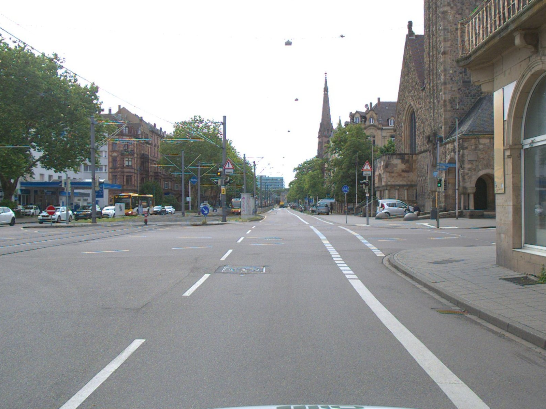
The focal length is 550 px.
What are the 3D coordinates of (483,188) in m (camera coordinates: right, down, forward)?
(20.32, -1.44, 52.60)

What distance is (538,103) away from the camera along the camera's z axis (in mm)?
11366

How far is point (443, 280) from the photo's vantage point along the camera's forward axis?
11.1m

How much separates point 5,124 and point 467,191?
47578 mm

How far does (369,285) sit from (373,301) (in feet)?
6.01

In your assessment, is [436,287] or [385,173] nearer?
[436,287]

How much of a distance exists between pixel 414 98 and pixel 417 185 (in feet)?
31.5

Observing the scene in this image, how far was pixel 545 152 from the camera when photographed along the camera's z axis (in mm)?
12630

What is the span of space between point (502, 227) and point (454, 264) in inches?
58.6

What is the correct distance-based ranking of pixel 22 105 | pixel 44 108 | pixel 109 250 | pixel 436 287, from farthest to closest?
pixel 44 108 > pixel 22 105 > pixel 109 250 > pixel 436 287

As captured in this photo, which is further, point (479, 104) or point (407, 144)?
point (407, 144)

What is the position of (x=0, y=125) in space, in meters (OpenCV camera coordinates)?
(-28.30, -7.82, 58.28)

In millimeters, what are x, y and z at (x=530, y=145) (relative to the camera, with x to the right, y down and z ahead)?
(5329, -1173, 11206)

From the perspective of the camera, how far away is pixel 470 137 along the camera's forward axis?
4656 cm

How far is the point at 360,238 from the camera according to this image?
23.5 meters

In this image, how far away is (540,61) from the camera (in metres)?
10.3

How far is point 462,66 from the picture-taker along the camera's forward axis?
13.2m

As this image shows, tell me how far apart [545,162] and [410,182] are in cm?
5150

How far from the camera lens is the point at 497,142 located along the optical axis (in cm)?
1236

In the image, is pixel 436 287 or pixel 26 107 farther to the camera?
pixel 26 107

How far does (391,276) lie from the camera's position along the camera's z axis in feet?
40.5

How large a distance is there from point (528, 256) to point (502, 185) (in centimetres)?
188

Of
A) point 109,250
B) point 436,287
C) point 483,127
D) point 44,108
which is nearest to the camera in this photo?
point 436,287
